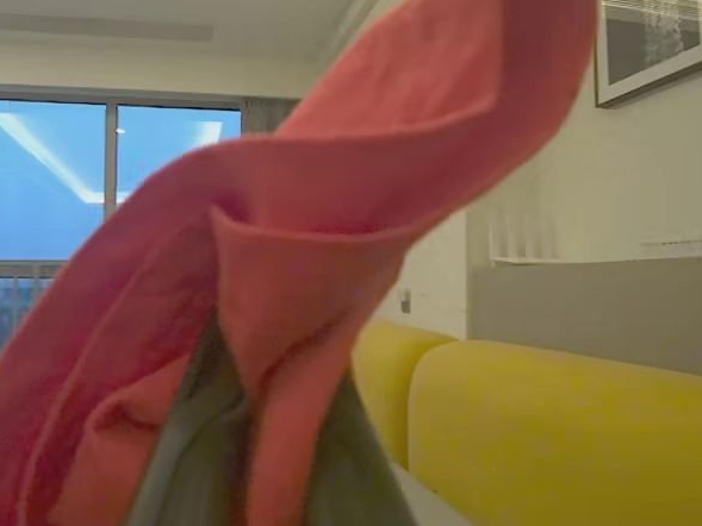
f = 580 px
State how much farther from the camera the spot at pixel (107,113) is than the spot at pixel (440,473).
1. 7.7 ft
2. 13.1 ft
3. 22.4 ft
4. 4.5 ft
1.
Which is closer to where the photo was taken from, the spot at pixel (62,104) or the spot at pixel (464,477)?
1. the spot at pixel (62,104)
2. the spot at pixel (464,477)
2.
How much distance lies between the spot at pixel (80,43) and the spot at pixel (107,113), point to point?
1. 1.6 ft
2. 2.4 ft
3. 5.3 ft
4. 3.6 ft
1.
Camera distance of the spot at pixel (80,43)?
1. 25.4 ft
2. 55.3 ft
3. 11.7 ft
3.
What's the z-distance of the spot at pixel (188,120) from the camera?
1. 13.2 ft
2. 27.0 ft
3. 55.2 ft
4. 6.4 ft
1.
I want to know how far the spot at pixel (654,340) is from the camera.
1. 4.3 ft
2. 2.8 ft
3. 1.8 ft
1.
Tell me how far it is between the spot at pixel (188,120) and the spot at pixel (440,473).
1. 6.0 ft
2. 10.6 ft
2.
Not the pixel distance, the real one: how far is the spot at pixel (62,104) from the spot at pixel (654,340)?
1. 19.1 ft
2. 12.4 ft
2.
